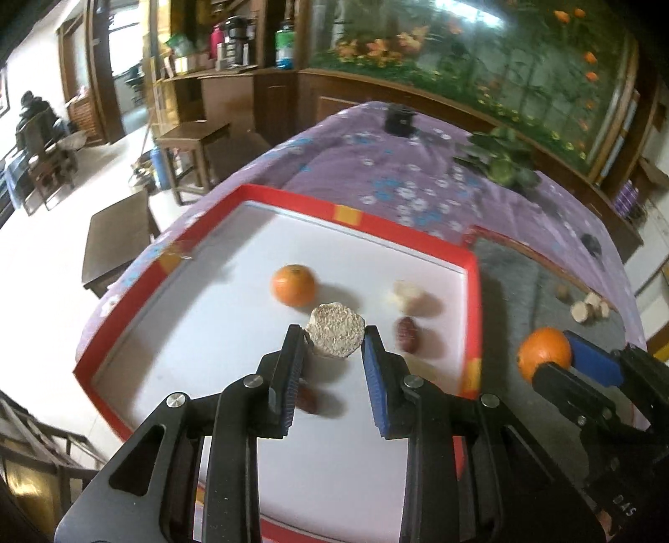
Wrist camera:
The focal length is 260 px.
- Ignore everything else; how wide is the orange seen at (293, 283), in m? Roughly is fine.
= 0.03
